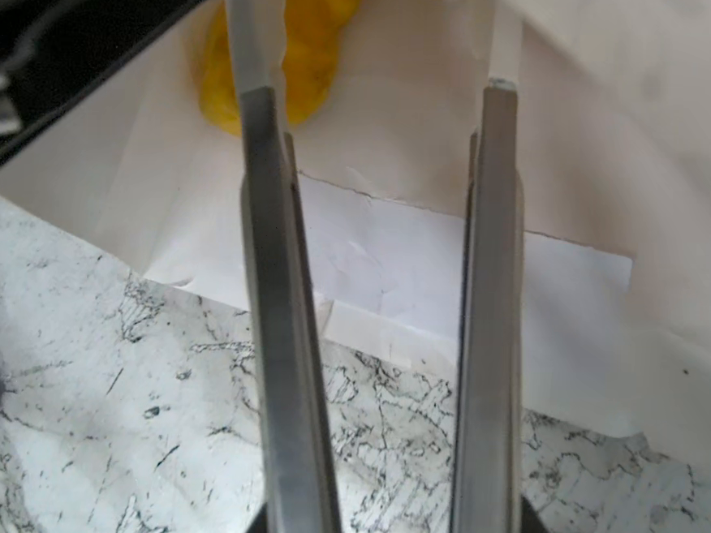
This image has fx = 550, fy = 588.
| the spot at pixel x=706, y=474-the spot at pixel x=45, y=287 closer to camera | spot at pixel x=706, y=474 |
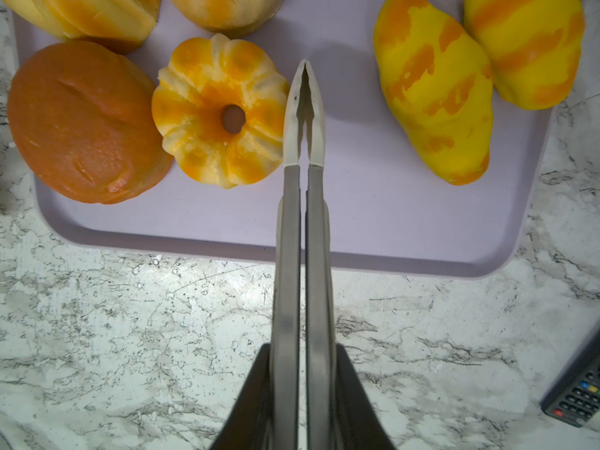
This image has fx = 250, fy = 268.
| the spot at pixel x=198, y=29-the spot at pixel x=264, y=373 closer to camera | spot at pixel x=264, y=373 |
